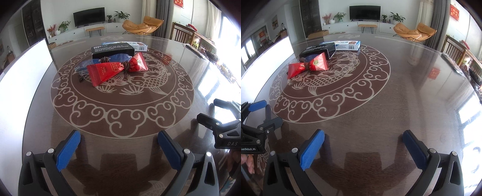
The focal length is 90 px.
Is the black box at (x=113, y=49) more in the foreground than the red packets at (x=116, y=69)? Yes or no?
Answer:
No
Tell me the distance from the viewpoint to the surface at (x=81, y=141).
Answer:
110 mm
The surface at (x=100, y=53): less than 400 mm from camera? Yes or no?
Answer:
Yes
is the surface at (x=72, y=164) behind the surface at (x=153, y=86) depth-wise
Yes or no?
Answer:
No
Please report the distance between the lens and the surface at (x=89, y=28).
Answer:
1793 mm
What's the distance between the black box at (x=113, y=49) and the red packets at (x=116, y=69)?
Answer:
69 mm
